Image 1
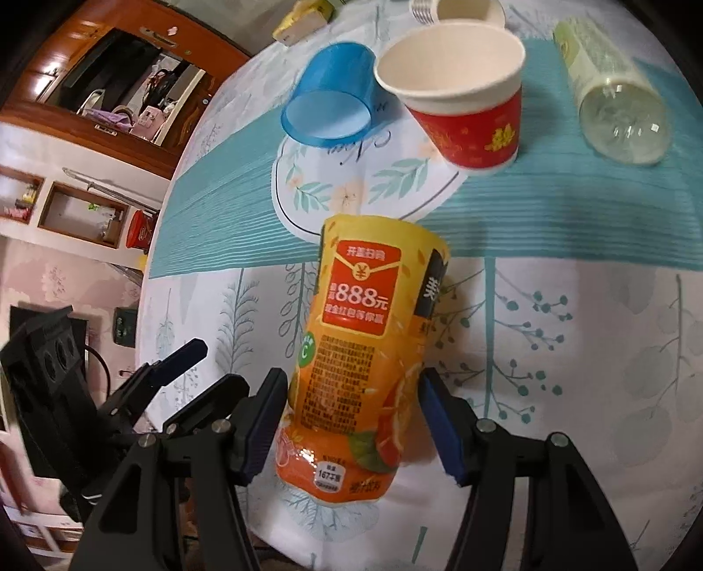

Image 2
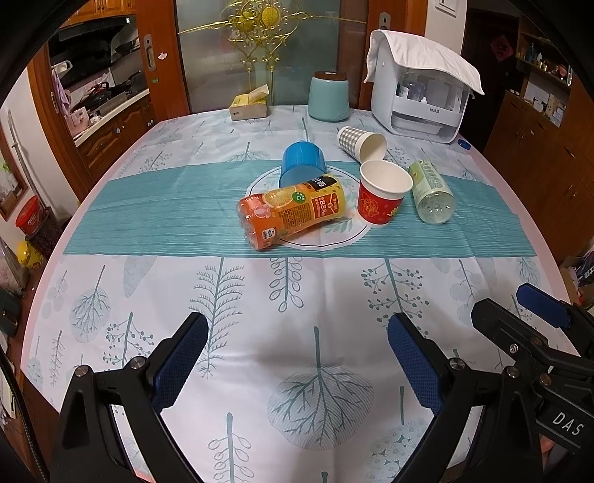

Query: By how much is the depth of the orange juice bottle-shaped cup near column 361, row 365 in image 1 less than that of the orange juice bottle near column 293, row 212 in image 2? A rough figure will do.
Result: 0.15 meters
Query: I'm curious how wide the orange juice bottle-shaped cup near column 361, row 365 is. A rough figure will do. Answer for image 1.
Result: About 0.05 meters
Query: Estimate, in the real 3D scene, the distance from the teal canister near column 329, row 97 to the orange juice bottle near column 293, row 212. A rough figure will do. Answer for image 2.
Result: About 0.42 meters
